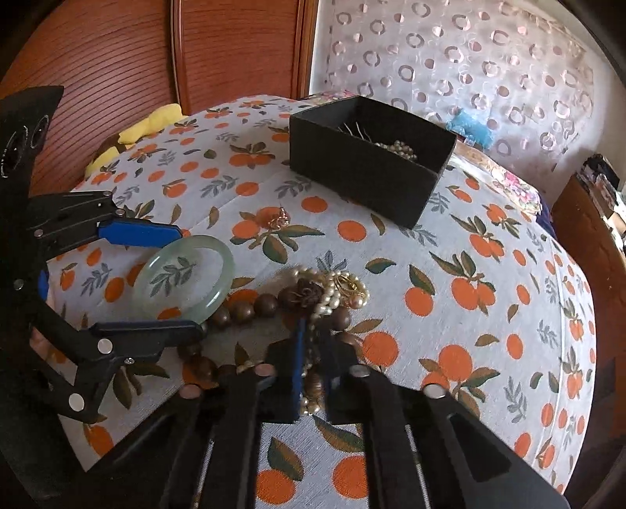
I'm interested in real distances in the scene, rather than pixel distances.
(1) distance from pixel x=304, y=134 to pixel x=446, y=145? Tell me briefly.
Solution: That's roughly 15.4 cm.
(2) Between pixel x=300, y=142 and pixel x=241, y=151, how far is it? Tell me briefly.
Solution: That's roughly 8.9 cm.
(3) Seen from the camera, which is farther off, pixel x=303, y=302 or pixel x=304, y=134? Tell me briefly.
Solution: Pixel x=304, y=134 is the more distant one.
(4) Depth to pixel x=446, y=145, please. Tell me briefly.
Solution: Estimated at 20.6 cm.
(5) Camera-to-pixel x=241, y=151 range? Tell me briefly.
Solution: Estimated at 23.9 cm.
